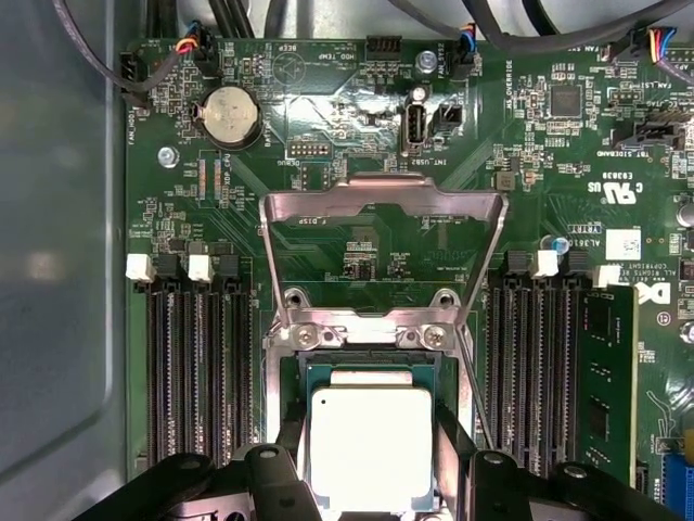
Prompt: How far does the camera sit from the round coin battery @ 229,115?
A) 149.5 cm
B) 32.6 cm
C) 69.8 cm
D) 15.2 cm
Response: D)

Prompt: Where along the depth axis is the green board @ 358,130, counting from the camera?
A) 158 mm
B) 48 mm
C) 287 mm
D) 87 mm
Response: A)

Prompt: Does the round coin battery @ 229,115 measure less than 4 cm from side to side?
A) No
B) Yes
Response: B)

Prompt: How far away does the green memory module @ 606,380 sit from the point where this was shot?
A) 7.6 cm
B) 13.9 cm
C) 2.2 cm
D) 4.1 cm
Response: B)

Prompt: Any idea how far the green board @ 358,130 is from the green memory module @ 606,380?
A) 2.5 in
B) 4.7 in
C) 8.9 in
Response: B)

